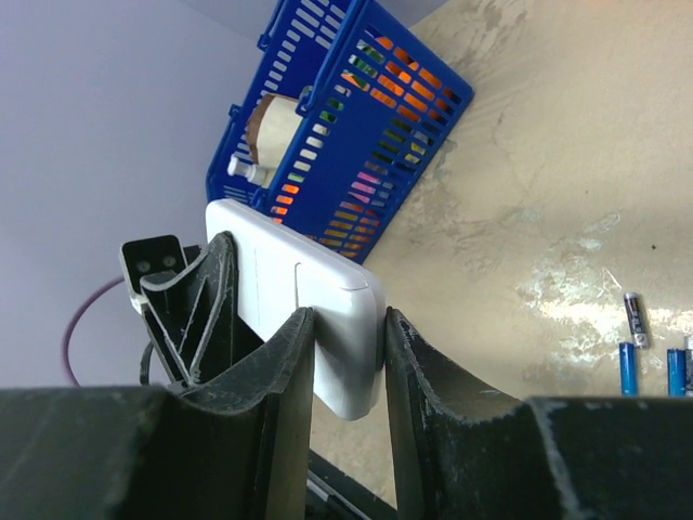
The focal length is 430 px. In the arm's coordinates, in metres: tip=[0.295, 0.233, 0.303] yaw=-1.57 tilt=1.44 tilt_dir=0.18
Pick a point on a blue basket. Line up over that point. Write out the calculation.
Blue basket: at (383, 103)
Where the gripper would land: (684, 398)
Offset right in the image ≈ -0.151 m
Offset up in the image ≈ 0.338 m
Image right, in the arm's axes = (cos(yaw), sin(yaw)) = (cos(-1.57), sin(-1.57)) = (0.001, -1.000)
Image up, in the arm's axes = (-sin(yaw), cos(yaw)) = (1.000, 0.001)
Move = offset right · image right + offset up · image up = -0.151 · (0.001, -1.000) + 0.338 · (1.000, 0.001) = (0.338, 0.151) m
Target = tip + move = (0.295, 0.233) + (0.338, 0.151) = (0.633, 0.384) m
Distance to move = √(0.338² + 0.151²) = 0.370 m
Already lined up (within 0.02 m)? 0.370 ≥ 0.02, so no
